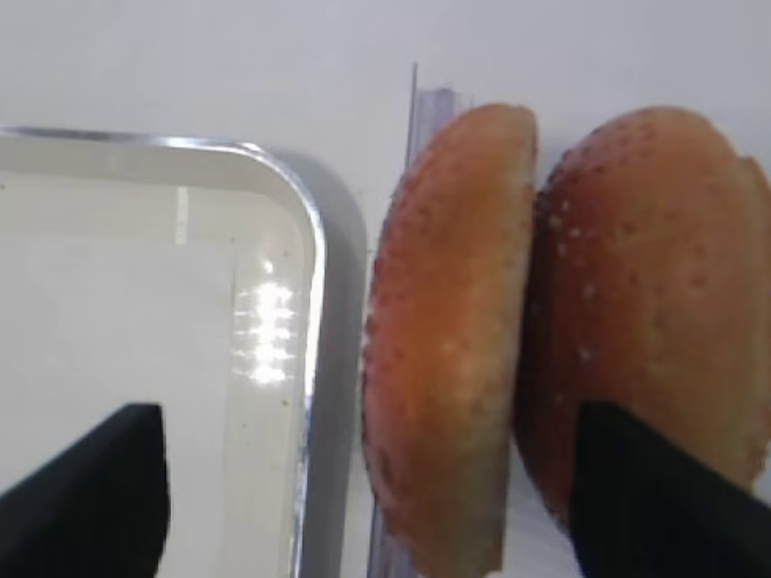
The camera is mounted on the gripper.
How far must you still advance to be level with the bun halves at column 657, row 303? The remaining forward travel before the fingers are even with the bun halves at column 657, row 303 is 8 mm.
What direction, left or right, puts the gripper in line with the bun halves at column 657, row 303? Relative to my fingers, the bun halves at column 657, row 303 is on my right.
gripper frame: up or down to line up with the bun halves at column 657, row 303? In the tool frame, the vertical direction toward the bun halves at column 657, row 303 is up.
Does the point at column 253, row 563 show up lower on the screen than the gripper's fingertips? Yes.
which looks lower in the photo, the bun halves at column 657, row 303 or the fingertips The fingertips are lower in the photo.
